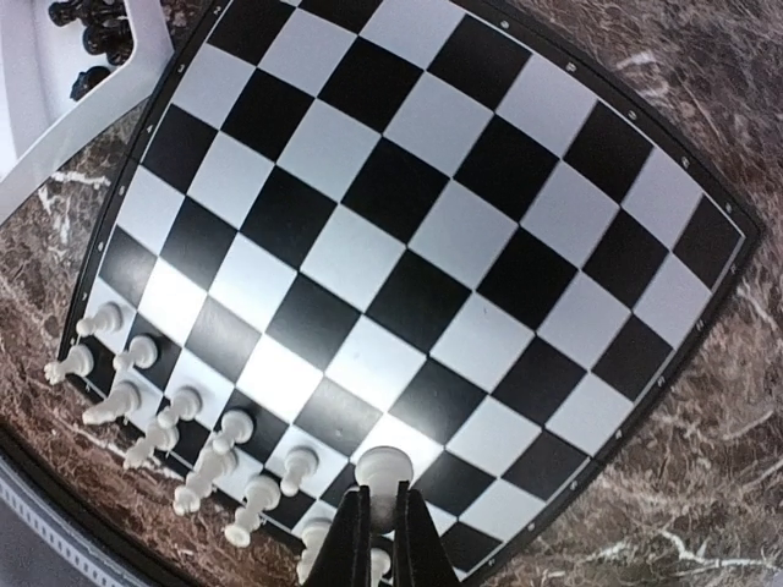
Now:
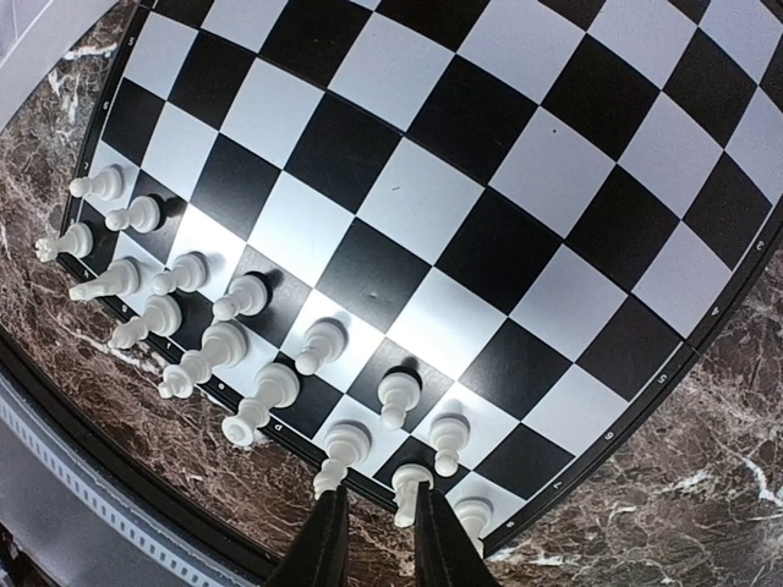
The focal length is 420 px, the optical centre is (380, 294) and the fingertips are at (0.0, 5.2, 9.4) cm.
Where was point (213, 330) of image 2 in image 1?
[209, 451]
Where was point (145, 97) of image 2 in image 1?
[138, 248]
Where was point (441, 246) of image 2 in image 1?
[391, 399]
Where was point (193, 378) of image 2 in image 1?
[199, 495]
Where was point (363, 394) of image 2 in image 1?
[333, 499]
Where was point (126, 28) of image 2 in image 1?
[116, 174]
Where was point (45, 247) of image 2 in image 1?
[55, 373]
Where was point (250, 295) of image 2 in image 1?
[240, 429]
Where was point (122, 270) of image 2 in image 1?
[125, 395]
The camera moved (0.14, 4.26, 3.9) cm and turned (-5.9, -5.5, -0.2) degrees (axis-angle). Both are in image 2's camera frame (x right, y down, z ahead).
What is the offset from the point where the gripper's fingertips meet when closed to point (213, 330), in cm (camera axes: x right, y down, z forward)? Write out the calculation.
In image 1: (209, 451)
Lens distortion: too large to triangulate
Depth ≈ 16.1 cm
Right of the camera ≈ -6.8 cm
Down from the camera ≈ 1.5 cm
Offset = (right, down, depth) − fingertips = (-6.8, 1.5, 16.1) − (0.0, 5.2, 9.4) = (-6.8, -3.7, 6.7) cm
Between the fingers? no
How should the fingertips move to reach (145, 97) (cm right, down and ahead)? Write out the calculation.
In image 1: (138, 248)
Lens distortion: too large to triangulate
Depth ≈ 14.5 cm
Right of the camera ≈ -10.0 cm
Down from the camera ≈ -8.3 cm
Offset = (right, down, depth) − fingertips = (-10.0, -8.3, 14.5) − (0.0, 5.2, 9.4) = (-10.0, -13.5, 5.1) cm
Between the fingers? no
